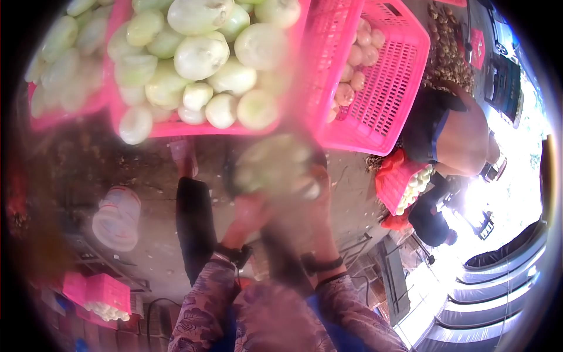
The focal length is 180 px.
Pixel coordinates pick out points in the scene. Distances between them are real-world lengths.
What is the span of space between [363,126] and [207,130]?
23.30 inches

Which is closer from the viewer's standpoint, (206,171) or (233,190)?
(233,190)

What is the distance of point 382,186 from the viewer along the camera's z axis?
1.361m

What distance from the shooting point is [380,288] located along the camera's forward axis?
214.5cm

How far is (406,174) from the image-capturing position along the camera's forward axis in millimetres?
1084

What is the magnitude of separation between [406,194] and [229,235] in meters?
1.406

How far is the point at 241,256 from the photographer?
1.422ft

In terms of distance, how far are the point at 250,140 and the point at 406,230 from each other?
2.888 metres

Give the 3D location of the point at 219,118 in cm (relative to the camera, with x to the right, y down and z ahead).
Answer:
(-10.7, -11.0, 30.2)

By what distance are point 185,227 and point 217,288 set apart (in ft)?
0.783

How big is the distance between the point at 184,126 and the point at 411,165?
138.4 centimetres

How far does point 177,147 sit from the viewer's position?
2.143ft

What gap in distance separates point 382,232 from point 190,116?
9.173 feet

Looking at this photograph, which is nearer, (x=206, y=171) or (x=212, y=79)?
(x=212, y=79)

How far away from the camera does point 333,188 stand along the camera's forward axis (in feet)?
4.115

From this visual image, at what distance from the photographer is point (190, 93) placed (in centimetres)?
24.2

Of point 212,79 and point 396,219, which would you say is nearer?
point 212,79

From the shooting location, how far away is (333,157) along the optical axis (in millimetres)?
1087

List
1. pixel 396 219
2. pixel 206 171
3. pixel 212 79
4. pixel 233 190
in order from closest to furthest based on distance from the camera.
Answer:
pixel 212 79
pixel 233 190
pixel 206 171
pixel 396 219

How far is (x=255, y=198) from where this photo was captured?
445mm

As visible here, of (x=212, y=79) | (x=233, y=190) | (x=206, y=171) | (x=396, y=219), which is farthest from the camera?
(x=396, y=219)

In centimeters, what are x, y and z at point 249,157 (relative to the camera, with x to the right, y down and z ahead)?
(-8.7, -6.5, 52.6)

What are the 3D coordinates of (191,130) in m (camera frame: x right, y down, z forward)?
(-0.173, -0.098, 0.321)
